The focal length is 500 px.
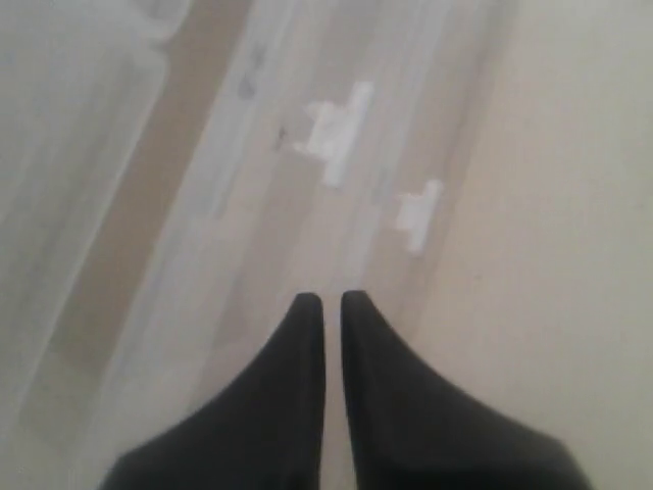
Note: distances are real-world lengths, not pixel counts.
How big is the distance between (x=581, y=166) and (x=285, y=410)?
175 mm

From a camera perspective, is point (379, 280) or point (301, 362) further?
point (379, 280)

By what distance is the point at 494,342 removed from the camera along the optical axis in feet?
0.644

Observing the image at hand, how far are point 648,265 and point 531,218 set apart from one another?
0.043 meters

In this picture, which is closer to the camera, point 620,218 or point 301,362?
point 301,362

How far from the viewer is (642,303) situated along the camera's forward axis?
180 millimetres

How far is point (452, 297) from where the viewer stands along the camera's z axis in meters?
0.209

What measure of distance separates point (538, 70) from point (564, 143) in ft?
0.120

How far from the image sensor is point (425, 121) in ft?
0.780

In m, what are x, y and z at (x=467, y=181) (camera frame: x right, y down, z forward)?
(0.063, -0.018, 0.221)

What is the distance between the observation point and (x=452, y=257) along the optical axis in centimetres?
21.4

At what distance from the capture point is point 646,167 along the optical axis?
7.40 inches

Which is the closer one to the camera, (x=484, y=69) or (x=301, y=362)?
(x=301, y=362)

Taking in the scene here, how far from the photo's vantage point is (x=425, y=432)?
0.062m

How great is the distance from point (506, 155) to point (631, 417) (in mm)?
107

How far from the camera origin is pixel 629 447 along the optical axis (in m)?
0.169

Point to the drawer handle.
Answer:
[332, 138]

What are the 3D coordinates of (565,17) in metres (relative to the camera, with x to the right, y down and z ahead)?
(0.105, -0.089, 0.221)
